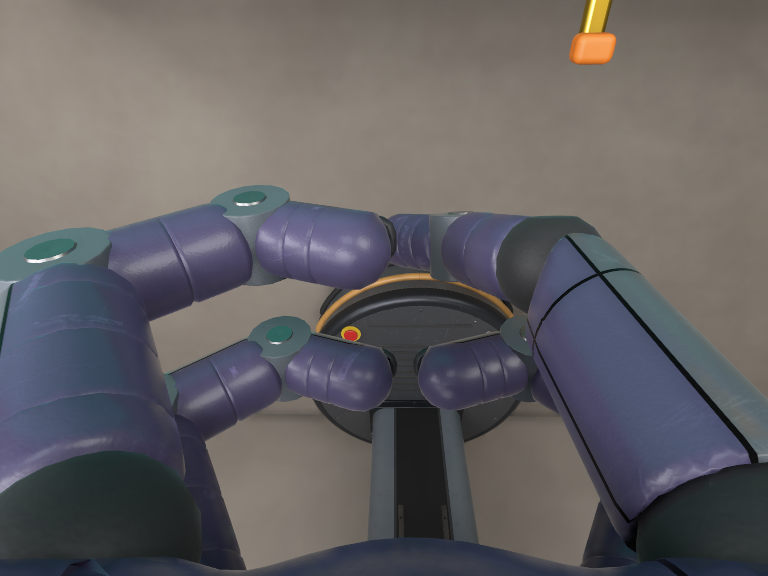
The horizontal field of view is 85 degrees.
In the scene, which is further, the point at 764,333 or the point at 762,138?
the point at 764,333

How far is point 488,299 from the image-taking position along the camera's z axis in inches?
41.13

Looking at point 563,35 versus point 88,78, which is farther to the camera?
point 88,78

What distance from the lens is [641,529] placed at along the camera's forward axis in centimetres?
4.7

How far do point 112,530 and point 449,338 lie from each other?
99.2 cm

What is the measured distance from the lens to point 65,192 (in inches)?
43.01

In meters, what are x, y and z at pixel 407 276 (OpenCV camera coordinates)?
(0.057, -0.028, 1.010)

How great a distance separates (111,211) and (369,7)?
0.84m

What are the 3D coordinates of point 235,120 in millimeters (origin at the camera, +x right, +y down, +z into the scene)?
(-348, -392, 980)

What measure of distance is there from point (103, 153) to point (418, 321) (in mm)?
876

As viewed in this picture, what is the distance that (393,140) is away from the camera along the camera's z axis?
1.00 meters

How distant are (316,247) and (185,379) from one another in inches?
2.17

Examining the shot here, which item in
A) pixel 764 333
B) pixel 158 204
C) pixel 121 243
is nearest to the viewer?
pixel 121 243

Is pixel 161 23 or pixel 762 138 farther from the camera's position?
pixel 762 138

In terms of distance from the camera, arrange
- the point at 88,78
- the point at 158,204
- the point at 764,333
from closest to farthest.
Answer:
the point at 88,78 → the point at 158,204 → the point at 764,333

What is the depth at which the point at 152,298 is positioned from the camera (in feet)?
0.29

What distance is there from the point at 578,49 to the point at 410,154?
32.71 inches

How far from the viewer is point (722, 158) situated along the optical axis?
39.66 inches

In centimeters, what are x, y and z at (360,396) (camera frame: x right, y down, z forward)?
(-0.7, 3.0, 11.6)

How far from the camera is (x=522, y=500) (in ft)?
4.30

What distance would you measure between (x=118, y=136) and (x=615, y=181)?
1222 millimetres

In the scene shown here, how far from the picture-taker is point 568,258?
0.242 ft

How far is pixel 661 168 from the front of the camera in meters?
1.02
